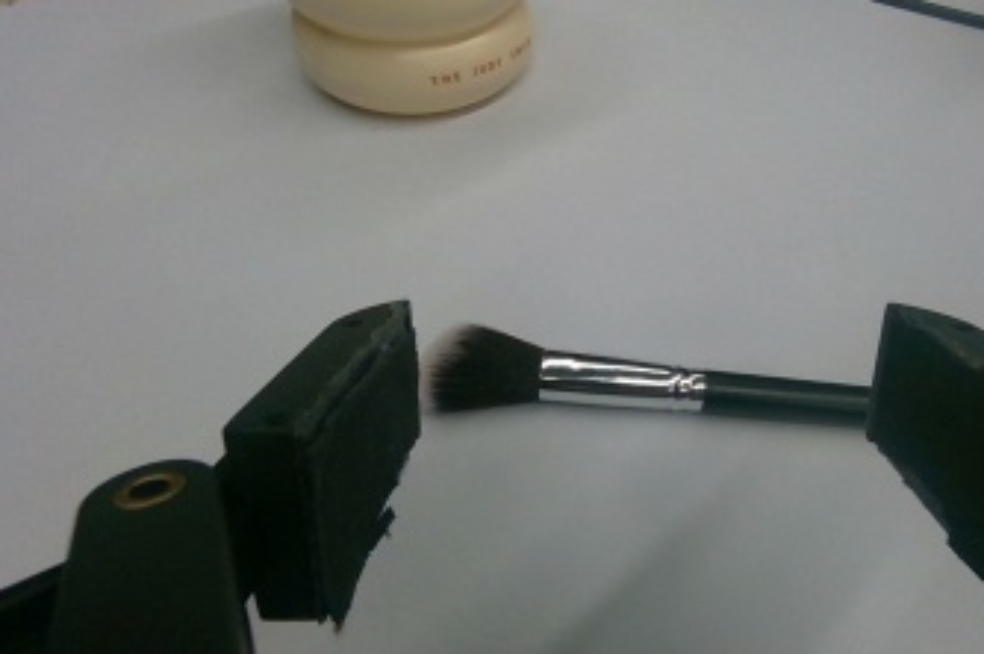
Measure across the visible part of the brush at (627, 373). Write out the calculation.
True size: about 11.2 cm
Edge pixels: (431, 367), (811, 380)
Size in the image = sqrt((811 - 431)^2 + (380 - 367)^2) = 380 px
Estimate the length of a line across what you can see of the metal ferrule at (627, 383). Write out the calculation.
True size: about 4.8 cm
Edge pixels: (540, 374), (704, 392)
Size in the image = sqrt((704 - 540)^2 + (392 - 374)^2) = 165 px
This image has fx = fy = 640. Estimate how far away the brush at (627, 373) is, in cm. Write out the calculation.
Distance from the camera = focal length * true size / size in the image = 640 * 11.2 / 380 = 18.9 cm
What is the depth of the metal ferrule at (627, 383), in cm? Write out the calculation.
Distance from the camera = focal length * true size / size in the image = 640 * 4.8 / 165 = 18.6 cm
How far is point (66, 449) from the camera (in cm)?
16.8
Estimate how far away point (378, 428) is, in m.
0.081
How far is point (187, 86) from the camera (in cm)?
27.3
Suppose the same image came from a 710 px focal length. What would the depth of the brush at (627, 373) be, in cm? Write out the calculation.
Distance from the camera = focal length * true size / size in the image = 710 * 11.2 / 380 = 20.9 cm
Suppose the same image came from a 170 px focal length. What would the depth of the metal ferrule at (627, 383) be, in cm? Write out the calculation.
Distance from the camera = focal length * true size / size in the image = 170 * 4.8 / 165 = 4.9 cm
